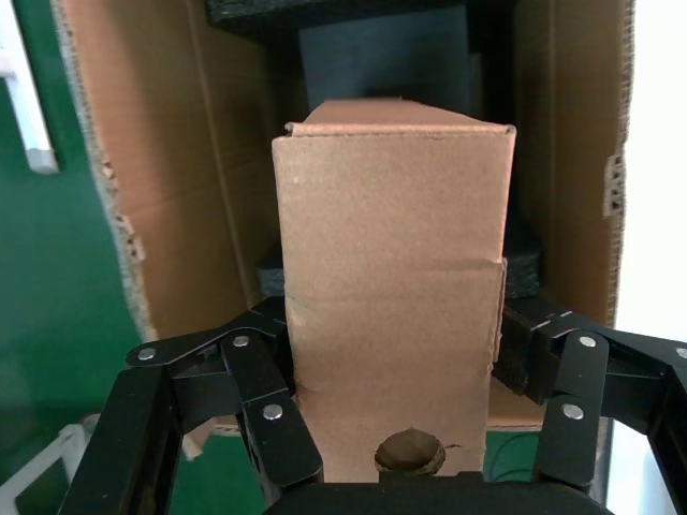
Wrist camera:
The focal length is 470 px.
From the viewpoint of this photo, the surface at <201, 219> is 39 centimeters away.
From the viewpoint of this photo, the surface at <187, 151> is 38 centimeters away.
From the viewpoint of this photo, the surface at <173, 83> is 36 centimeters away.
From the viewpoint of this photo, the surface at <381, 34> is 46 centimeters away.
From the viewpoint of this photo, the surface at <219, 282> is 42 centimeters away.
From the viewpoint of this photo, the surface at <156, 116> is 34 centimeters away.
